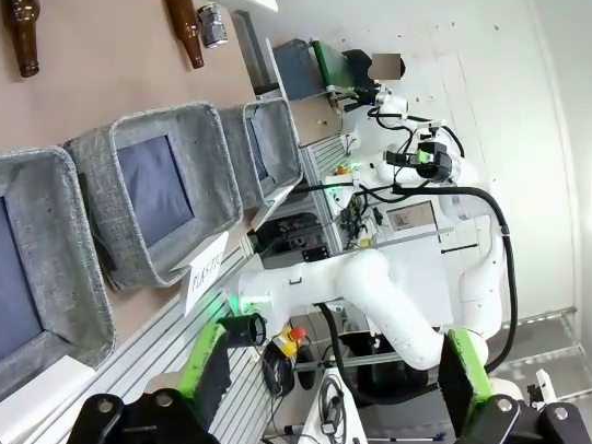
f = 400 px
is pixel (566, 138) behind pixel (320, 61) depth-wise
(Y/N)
Y

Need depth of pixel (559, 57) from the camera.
2.55 m

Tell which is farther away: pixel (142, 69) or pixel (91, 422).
pixel (142, 69)

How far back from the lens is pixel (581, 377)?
2.93 m

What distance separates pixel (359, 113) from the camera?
3.19 m

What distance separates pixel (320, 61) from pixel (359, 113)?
1.22 m

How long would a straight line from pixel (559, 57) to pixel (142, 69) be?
3.27 m

